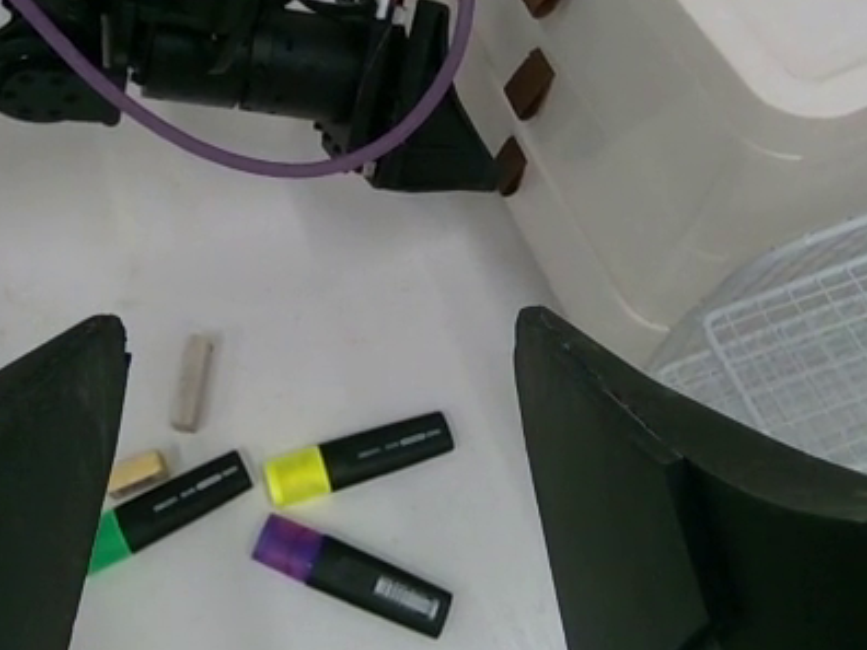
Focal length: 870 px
**Seen from the wrist camera, if a straight sideways move brings the gripper against the beige eraser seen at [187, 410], which side of the beige eraser, left or right, stays untouched?**
left

**Is the pixel column number of the beige eraser higher than that of the image's centre column?**
no

